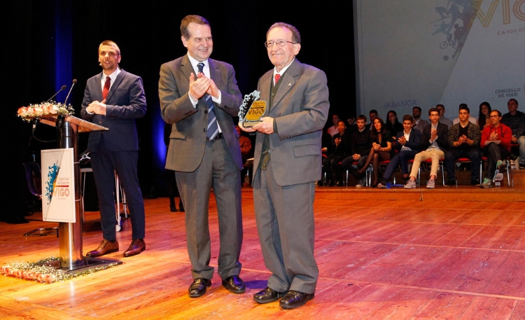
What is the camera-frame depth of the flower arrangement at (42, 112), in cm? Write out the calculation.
Edge pixels: (17, 115), (73, 106)
True span across the line of sight ≈ 38.2 cm
Span in pixels = sqrt((73 - 17)^2 + (115 - 106)^2) = 57 px
Focal length ≈ 470 px
Distance = focal length * true span / span in pixels = 470 * 38.2 / 57 = 315.0 cm
